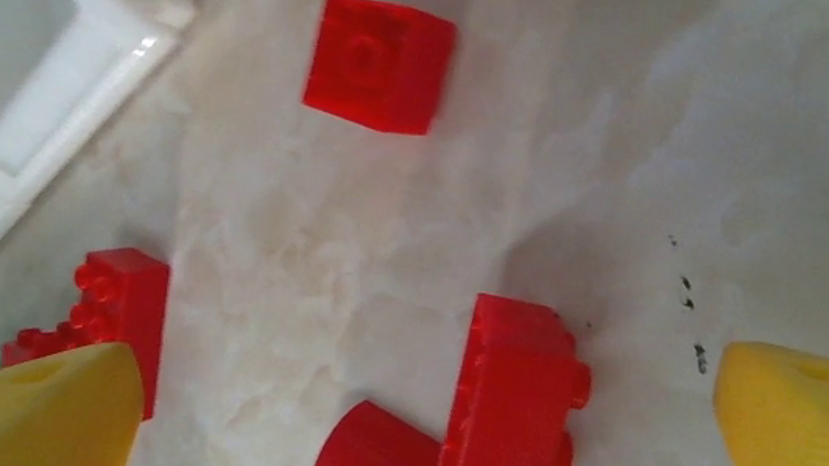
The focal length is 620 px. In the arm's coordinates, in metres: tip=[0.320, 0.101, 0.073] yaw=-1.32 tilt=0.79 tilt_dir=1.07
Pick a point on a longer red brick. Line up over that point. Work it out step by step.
Longer red brick: at (516, 393)
Where the gripper would land: (592, 302)
Offset right in the image ≈ -0.003 m
Offset up in the image ≈ -0.014 m
Image right, in the arm's axes = (cos(yaw), sin(yaw)) = (cos(-1.32), sin(-1.32)) = (0.248, -0.969)
Image up, in the arm's axes = (-sin(yaw), cos(yaw)) = (0.969, 0.248)
Move = offset right × image right + offset up × image up = -0.003 × (0.248, -0.969) + (-0.014) × (0.969, 0.248) = (-0.014, -0.001) m
Target = tip + move = (0.320, 0.101) + (-0.014, -0.001) = (0.306, 0.100) m
Length of the move = √((-0.014)² + (-0.001)²) = 0.014 m
Lined up already (within 0.02 m)? 0.014 < 0.02, so yes
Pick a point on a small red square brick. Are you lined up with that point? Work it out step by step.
Small red square brick: at (379, 61)
Where the gripper would land: (592, 302)
Offset right in the image ≈ -0.046 m
Offset up in the image ≈ 0.059 m
Image right, in the arm's axes = (cos(yaw), sin(yaw)) = (cos(-1.32), sin(-1.32)) = (0.248, -0.969)
Image up, in the arm's axes = (-sin(yaw), cos(yaw)) = (0.969, 0.248)
Move = offset right × image right + offset up × image up = -0.046 × (0.248, -0.969) + 0.059 × (0.969, 0.248) = (0.046, 0.059) m
Target = tip + move = (0.320, 0.101) + (0.046, 0.059) = (0.366, 0.160) m
Length of the move = √(0.046² + 0.059²) = 0.075 m
Lined up (within 0.02 m)? 0.075 ≥ 0.02, so no
